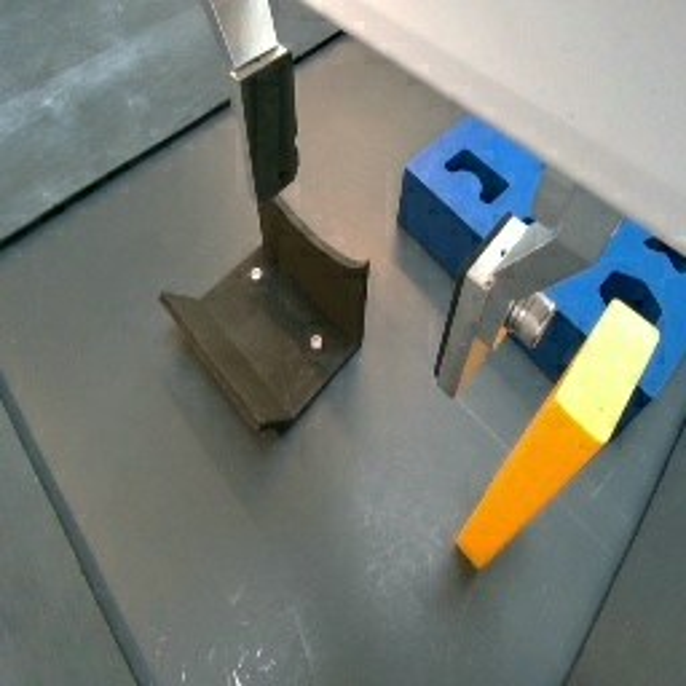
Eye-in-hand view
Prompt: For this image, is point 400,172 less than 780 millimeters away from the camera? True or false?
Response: true

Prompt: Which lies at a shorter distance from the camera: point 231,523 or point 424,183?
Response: Point 231,523.

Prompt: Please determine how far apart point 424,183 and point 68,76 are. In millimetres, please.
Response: They're about 354 millimeters apart.

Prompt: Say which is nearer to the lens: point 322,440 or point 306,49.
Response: Point 322,440 is the nearer one.

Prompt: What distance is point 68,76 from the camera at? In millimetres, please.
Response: 405 millimeters.

